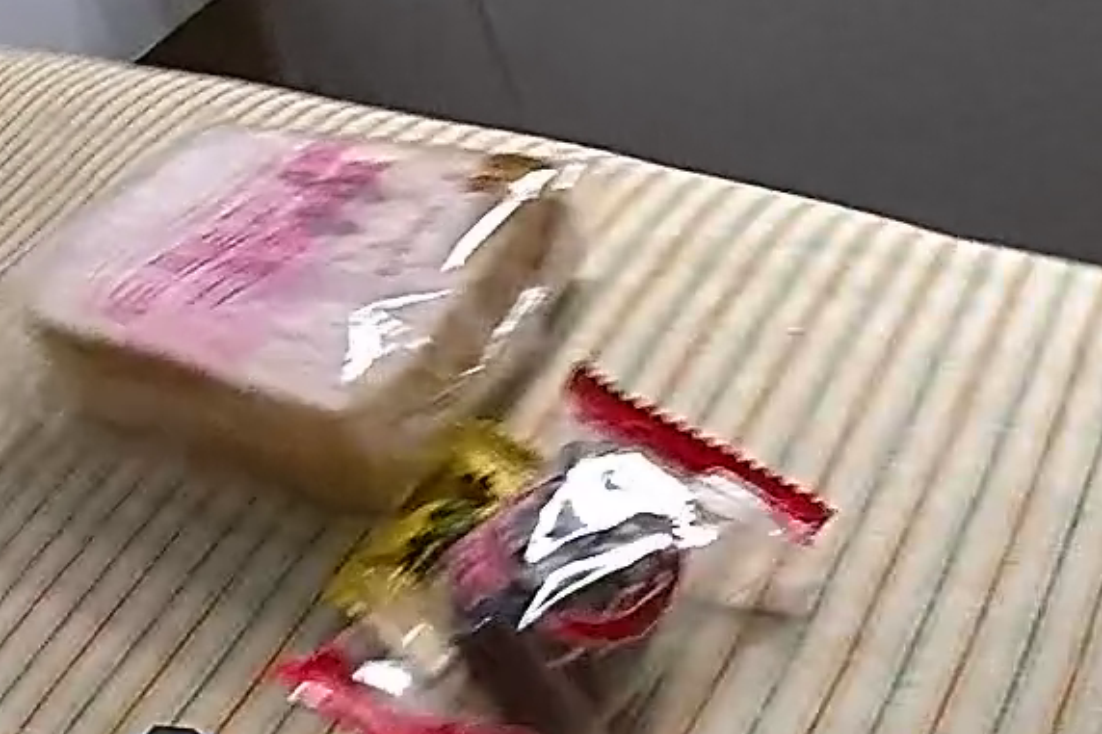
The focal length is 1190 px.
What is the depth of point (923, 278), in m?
0.260
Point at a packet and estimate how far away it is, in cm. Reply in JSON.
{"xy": [505, 648], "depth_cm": 17.4}
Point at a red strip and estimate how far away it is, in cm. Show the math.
Pixel: (592, 395)
Endpoints: (566, 385), (819, 528)
Apparent size = √((819 - 566)² + (528 - 385)²) = 291 px
True size ≈ 5.3 cm
Depth = focal length · true size / apparent size = 1190 · 5.3 / 291 = 21.7 cm
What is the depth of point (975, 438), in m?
0.227
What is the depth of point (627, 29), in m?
0.657
